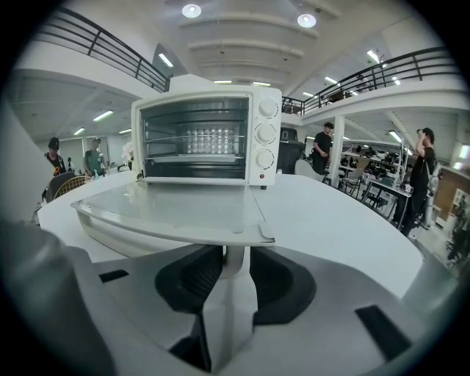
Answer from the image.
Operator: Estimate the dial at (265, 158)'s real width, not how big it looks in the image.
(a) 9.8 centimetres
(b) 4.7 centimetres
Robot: b
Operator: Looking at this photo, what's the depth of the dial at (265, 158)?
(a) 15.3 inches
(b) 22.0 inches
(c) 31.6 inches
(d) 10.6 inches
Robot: d
